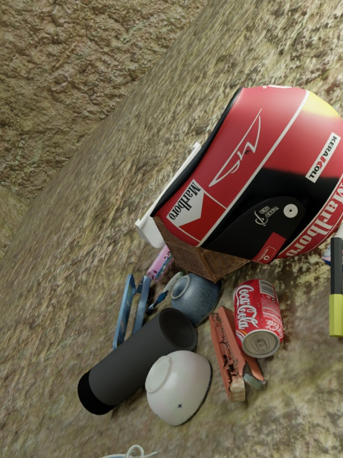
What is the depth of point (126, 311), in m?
1.164
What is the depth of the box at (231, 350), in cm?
83.4
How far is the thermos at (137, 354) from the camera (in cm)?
101.6
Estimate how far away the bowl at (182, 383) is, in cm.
89.4
